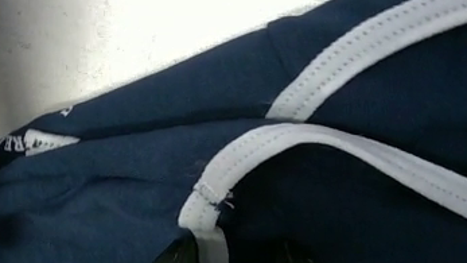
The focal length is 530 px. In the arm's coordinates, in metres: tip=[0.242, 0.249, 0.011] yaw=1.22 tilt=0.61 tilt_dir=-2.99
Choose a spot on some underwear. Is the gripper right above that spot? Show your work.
Underwear: at (413, 205)
Where the gripper would land: (225, 243)
Gap right in the picture ≈ 0.049 m
Gap up in the picture ≈ 0.021 m
Picture right, in the arm's axes = (cos(yaw), sin(yaw)) = (cos(1.22), sin(1.22)) = (0.344, 0.939)
Picture up, in the arm's axes = (-sin(yaw), cos(yaw)) = (-0.939, 0.344)
Move = gap right × picture right + gap up × picture up = 0.049 × (0.344, 0.939) + 0.021 × (-0.939, 0.344) = (-0.003, 0.053) m
Goal = tip + move = (0.242, 0.249) + (-0.003, 0.053) = (0.239, 0.302) m
Distance to move = √((-0.003)² + 0.053²) = 0.053 m
Lined up (within 0.02 m)? 0.053 ≥ 0.02, so no
